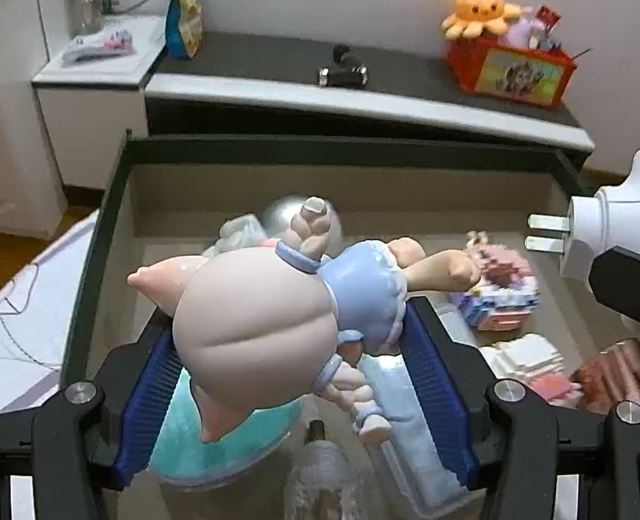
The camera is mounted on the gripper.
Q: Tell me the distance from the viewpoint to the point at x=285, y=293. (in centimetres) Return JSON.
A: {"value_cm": 9}
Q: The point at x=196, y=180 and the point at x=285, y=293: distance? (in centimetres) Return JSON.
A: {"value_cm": 16}
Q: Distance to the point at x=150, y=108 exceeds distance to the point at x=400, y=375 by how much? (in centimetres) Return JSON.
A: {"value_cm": 74}
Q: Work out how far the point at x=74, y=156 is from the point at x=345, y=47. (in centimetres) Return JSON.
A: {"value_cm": 78}
